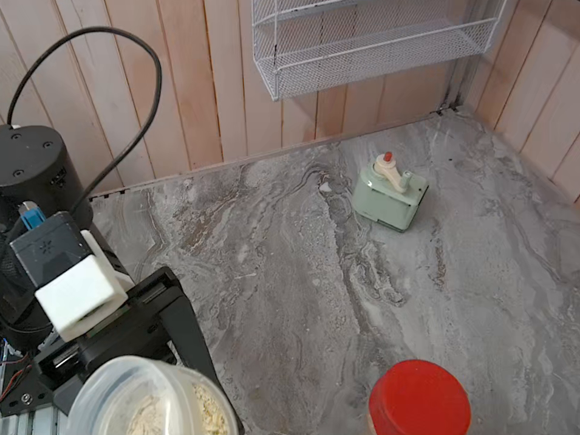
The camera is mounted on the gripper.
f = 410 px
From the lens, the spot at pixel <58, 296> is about 16.4 cm away.
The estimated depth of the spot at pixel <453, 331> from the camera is 50.7 cm.
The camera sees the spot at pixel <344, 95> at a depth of 79.6 cm.
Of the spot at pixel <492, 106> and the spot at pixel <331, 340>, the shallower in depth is the spot at pixel <331, 340>.
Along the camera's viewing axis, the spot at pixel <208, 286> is 54.9 cm out.
